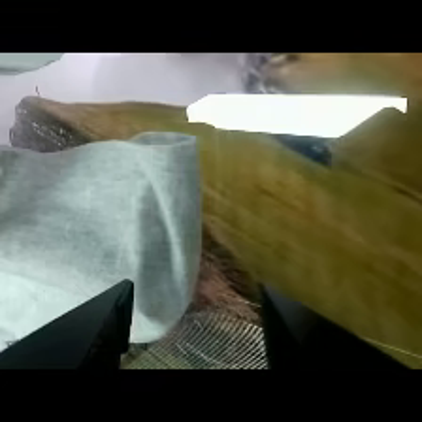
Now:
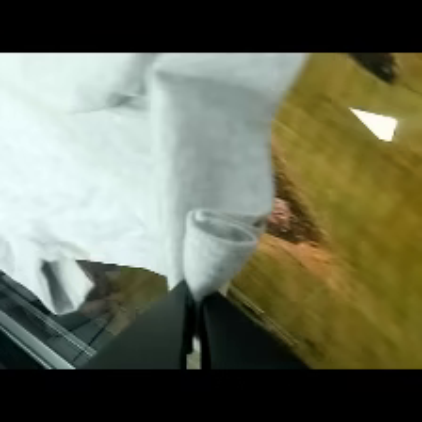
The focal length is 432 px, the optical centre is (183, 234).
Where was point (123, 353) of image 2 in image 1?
on the gripper
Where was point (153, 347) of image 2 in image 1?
on the gripper
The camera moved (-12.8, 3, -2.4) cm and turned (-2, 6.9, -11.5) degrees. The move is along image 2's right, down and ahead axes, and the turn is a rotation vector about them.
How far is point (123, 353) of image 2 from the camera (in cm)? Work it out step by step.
Match in image 1: it moves with the camera, so can't triangulate
Depth ≈ 12.7 cm
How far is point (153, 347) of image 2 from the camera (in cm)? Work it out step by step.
Match in image 1: it moves with the camera, so can't triangulate
Depth ≈ 12.9 cm
